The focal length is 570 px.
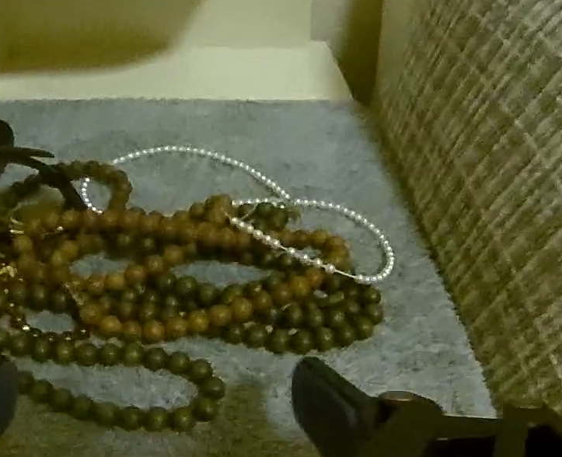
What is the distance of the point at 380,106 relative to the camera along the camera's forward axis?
31.9 centimetres

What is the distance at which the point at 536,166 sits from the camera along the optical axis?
0.197 m

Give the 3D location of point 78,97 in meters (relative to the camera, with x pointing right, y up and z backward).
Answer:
(-0.121, 0.081, -0.331)

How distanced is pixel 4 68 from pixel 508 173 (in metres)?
0.320

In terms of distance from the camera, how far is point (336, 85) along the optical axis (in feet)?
1.211

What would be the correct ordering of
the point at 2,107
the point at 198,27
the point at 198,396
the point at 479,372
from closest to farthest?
the point at 198,396 → the point at 479,372 → the point at 2,107 → the point at 198,27

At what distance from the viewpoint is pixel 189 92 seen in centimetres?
34.4

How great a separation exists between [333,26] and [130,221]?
0.280 m

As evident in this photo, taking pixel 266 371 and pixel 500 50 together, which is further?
pixel 500 50

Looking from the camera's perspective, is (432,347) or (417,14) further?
(417,14)

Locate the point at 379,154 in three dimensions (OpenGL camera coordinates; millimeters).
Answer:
(52, 38, -298)

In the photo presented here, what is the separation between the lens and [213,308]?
197mm

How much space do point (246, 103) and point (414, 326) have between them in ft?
0.552

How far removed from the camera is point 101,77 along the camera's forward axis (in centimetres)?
35.1

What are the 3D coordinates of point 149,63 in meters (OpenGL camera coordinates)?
(-0.085, 0.111, -0.370)

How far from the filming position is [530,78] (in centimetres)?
20.5

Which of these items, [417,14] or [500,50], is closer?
[500,50]

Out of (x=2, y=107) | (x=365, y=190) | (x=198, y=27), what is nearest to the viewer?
(x=365, y=190)

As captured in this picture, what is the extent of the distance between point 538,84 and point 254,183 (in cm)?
13.7

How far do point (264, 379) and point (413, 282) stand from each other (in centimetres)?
7.8

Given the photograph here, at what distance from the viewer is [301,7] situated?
0.388 m

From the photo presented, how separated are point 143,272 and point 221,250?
35 mm

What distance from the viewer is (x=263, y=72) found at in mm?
373
